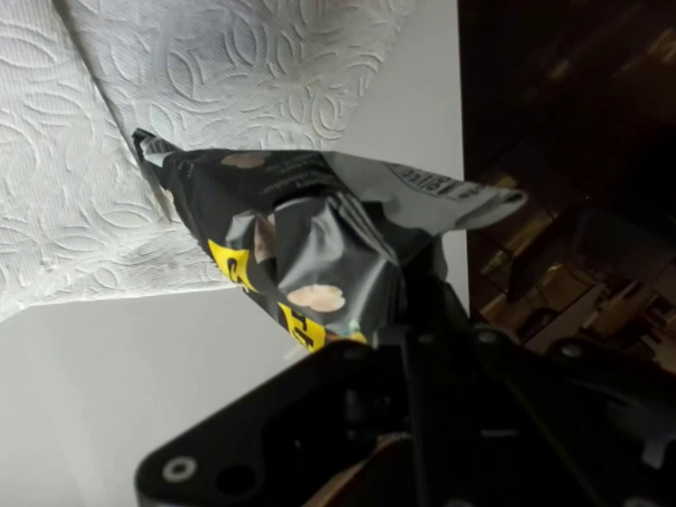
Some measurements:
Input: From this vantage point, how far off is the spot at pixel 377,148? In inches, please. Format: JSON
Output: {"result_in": 15}
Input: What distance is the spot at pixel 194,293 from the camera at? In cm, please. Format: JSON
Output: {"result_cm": 37}
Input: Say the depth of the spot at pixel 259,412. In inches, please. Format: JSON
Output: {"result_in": 4}
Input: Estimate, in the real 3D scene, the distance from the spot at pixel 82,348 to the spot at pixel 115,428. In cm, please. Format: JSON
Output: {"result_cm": 13}
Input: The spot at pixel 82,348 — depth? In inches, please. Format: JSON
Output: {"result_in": 13}
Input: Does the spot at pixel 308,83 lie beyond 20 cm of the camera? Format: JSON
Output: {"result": true}
